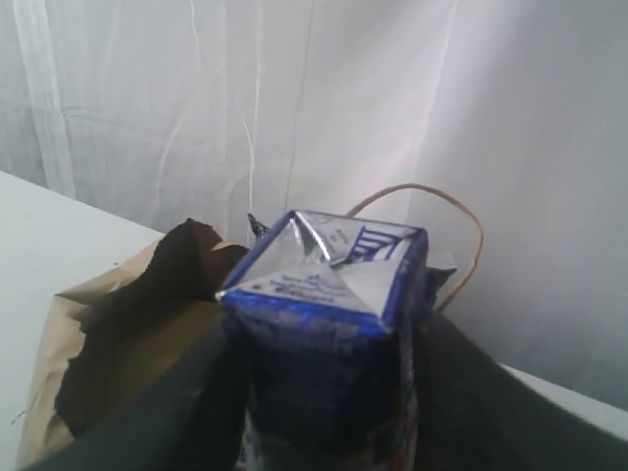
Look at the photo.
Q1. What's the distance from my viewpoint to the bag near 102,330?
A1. 0.221 m

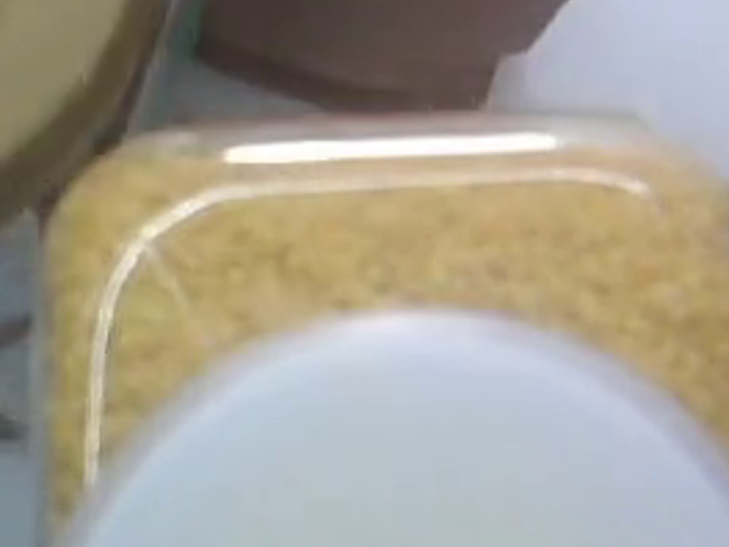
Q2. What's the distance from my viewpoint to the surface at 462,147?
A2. 0.093 m

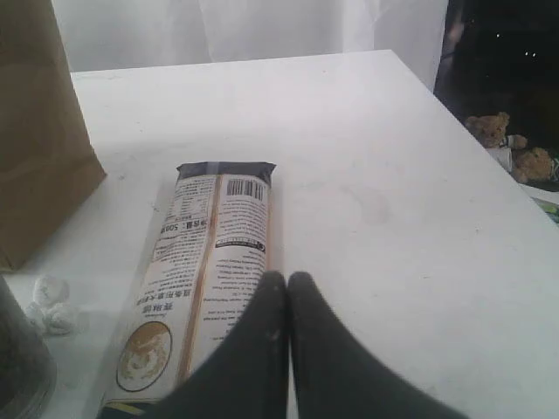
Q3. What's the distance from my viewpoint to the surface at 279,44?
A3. 0.746 m

